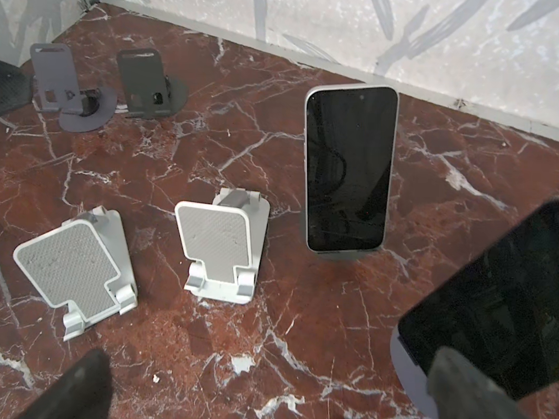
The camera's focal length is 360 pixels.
If the camera swivels sideways, in which direction, left or right, does the dark phone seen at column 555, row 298 get centred before it is lost?
Right.
Relative to the dark phone, does the gripper go toward or away from it when sliding slightly left in the camera's view?
Away from.
